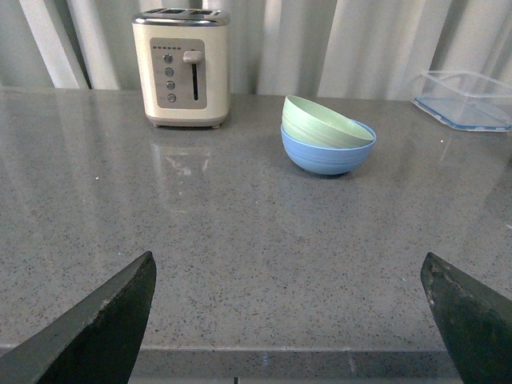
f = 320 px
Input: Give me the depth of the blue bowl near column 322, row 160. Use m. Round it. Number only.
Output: 0.41
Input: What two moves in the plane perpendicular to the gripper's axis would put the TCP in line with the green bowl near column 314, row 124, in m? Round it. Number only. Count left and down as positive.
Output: (-0.06, 0.05)
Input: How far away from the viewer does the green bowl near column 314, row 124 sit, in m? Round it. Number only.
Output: 0.40
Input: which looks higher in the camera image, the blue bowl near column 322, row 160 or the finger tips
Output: the blue bowl near column 322, row 160
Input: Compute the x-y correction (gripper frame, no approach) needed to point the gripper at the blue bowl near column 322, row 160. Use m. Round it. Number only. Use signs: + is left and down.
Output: (-0.08, 0.10)
